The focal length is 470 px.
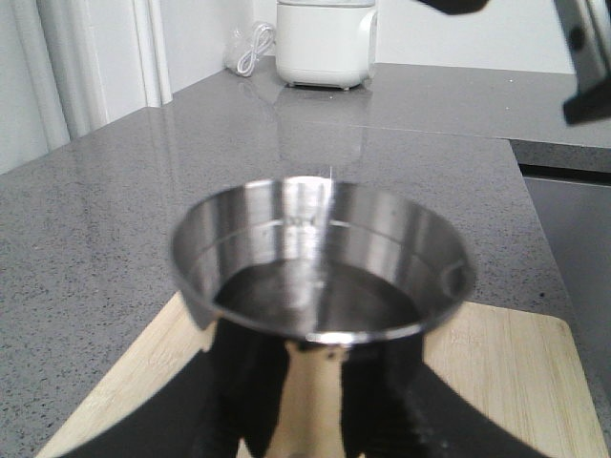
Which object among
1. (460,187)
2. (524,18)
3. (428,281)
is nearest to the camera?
(428,281)

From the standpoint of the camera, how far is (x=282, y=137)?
733 mm

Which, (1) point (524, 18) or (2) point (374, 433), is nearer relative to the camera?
(2) point (374, 433)

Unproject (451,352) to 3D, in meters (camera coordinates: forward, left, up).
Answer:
(0.304, -0.093, -0.092)

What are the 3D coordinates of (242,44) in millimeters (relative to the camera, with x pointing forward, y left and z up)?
(1149, 156, 402)

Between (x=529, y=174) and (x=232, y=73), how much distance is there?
0.707m

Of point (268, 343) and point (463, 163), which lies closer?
point (268, 343)

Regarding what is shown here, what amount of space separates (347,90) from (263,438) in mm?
984

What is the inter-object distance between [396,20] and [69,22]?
0.827m

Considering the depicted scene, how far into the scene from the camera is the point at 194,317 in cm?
8.3

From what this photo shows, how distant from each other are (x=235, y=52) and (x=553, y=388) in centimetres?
103.8

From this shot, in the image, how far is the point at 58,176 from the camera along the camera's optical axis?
58.5cm

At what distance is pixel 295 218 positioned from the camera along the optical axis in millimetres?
129

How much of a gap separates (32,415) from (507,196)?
1.665ft

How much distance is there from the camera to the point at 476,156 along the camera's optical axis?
674 millimetres

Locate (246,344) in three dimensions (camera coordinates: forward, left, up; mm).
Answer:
(71, 9, -20)

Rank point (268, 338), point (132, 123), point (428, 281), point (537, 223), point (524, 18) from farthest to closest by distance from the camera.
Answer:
point (524, 18), point (132, 123), point (537, 223), point (428, 281), point (268, 338)

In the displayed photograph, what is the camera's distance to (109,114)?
783 millimetres

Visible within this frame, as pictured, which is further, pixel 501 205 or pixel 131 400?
pixel 501 205

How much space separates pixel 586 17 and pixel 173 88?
95.8 centimetres

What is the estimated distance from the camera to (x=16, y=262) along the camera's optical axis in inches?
16.45

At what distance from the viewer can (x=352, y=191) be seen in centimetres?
12.5

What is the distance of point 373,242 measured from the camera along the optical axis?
128 mm
